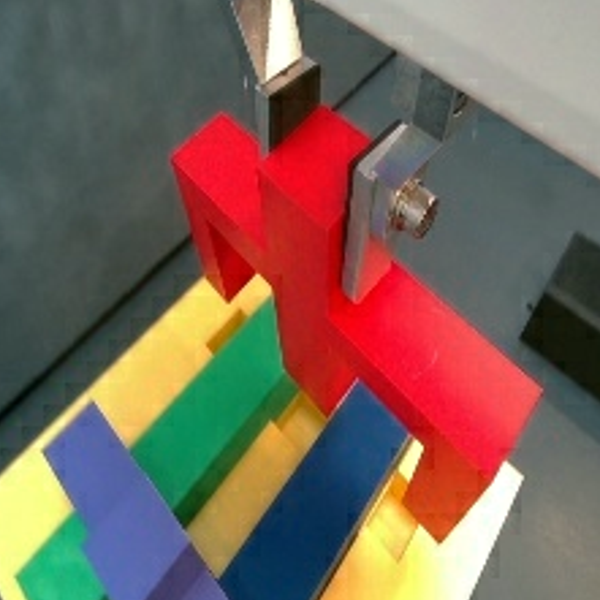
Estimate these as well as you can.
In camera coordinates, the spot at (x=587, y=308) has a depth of 14.5 inches.
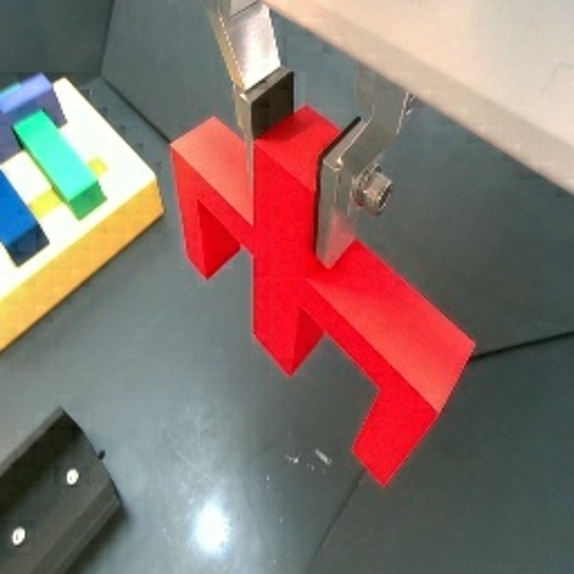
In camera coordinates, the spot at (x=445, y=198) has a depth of 14.3 inches.
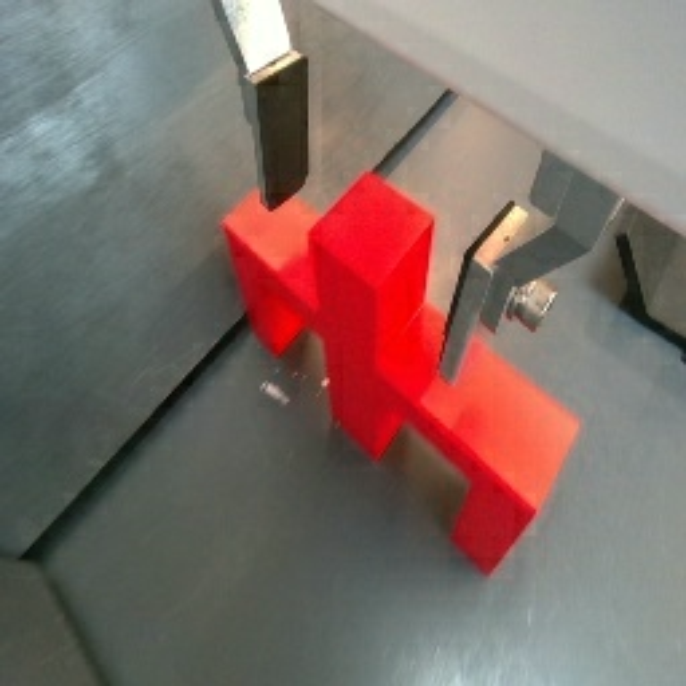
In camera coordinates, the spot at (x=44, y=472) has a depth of 7.7 inches.
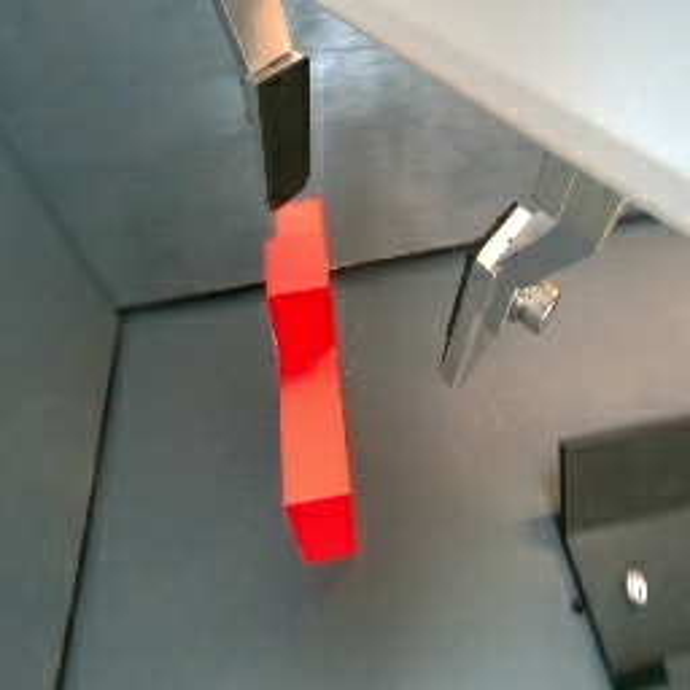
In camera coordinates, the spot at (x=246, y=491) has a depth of 10.3 inches.
